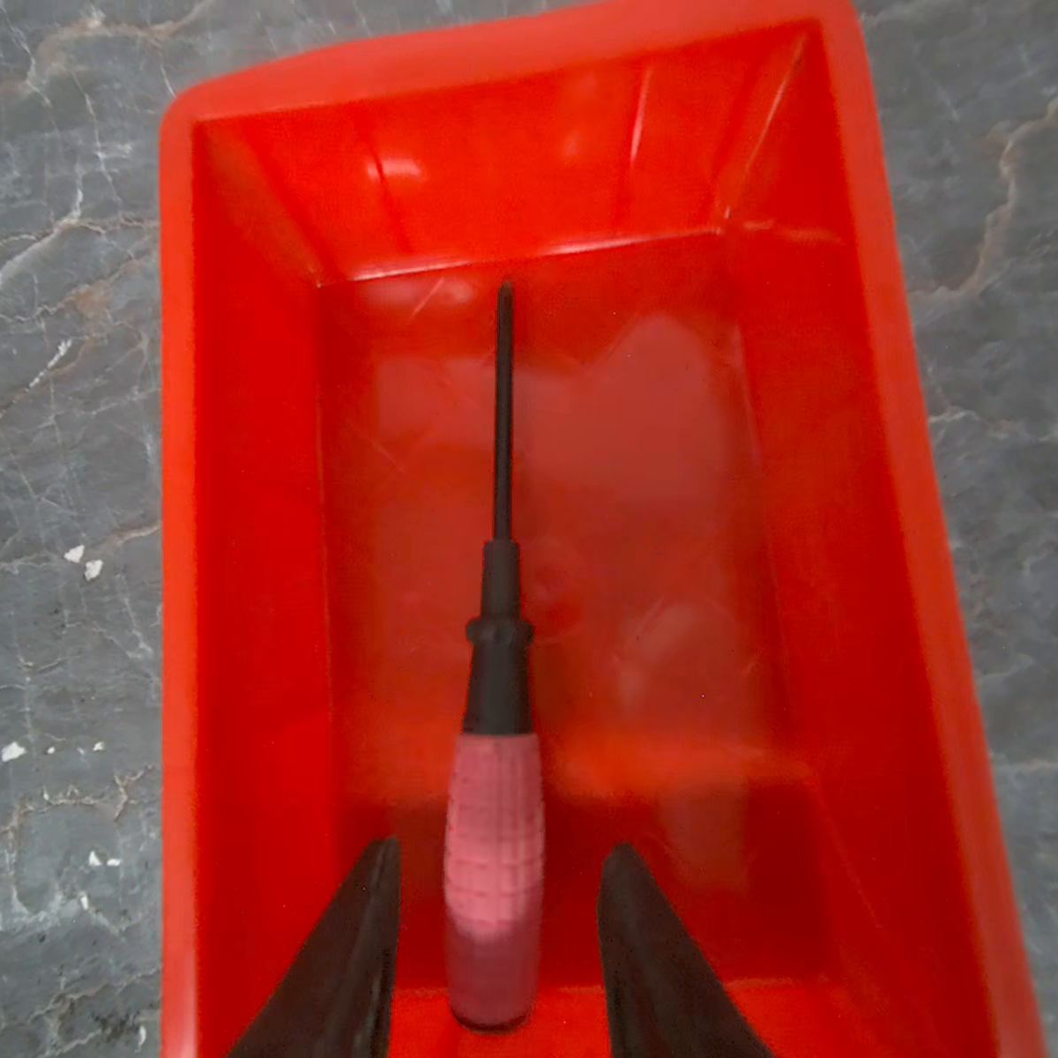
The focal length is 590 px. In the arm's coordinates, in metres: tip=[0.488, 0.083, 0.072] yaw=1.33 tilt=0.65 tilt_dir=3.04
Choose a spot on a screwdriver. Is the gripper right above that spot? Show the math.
Screwdriver: pixel (493, 839)
Spot straight below the gripper: (517, 808)
Offset right in the image ~ -0.005 m
Offset up in the image ~ -0.005 m
Image right, in the arm's axes = (cos(yaw), sin(yaw)) = (cos(1.33), sin(1.33)) = (0.238, 0.971)
Image up, in the arm's axes = (-sin(yaw), cos(yaw)) = (-0.971, 0.238)
Move = offset right * image right + offset up * image up = -0.005 * (0.238, 0.971) + (-0.005) * (-0.971, 0.238) = (0.004, -0.006) m
Target = tip + move = (0.488, 0.083) + (0.004, -0.006) = (0.492, 0.077) m
Length of the move = sqrt(0.004**2 + (-0.006)**2) = 0.007 m
Lined up (within 0.02 m)? 0.007 < 0.02, so yes
